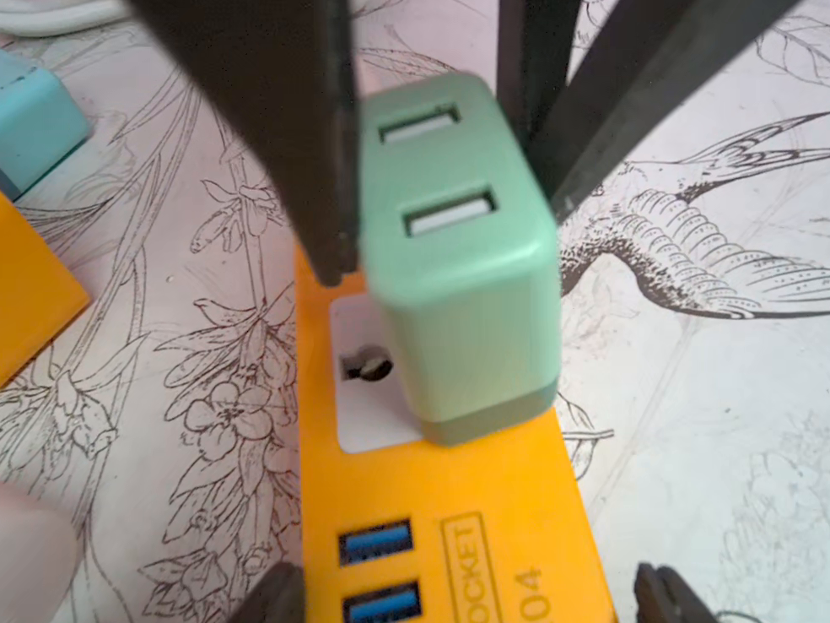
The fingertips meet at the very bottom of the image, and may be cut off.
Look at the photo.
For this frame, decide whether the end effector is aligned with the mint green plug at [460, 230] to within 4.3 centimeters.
No
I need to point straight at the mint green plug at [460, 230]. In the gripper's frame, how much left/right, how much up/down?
You'd move 0.002 meters left and 0.059 meters up.
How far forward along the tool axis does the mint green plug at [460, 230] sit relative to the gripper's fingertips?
Around 0.008 meters to go.
